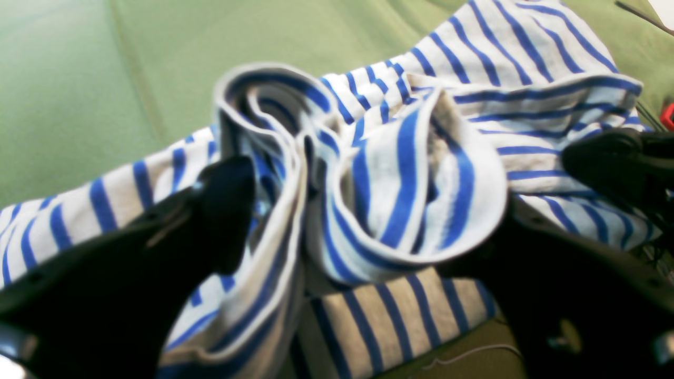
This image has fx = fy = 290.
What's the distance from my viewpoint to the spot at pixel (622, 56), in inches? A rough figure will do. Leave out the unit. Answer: 10
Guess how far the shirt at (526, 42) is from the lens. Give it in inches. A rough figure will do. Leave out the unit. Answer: 8
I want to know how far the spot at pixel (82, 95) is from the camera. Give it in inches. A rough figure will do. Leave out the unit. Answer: 9
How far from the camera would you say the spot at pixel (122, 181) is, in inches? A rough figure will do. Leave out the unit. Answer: 7
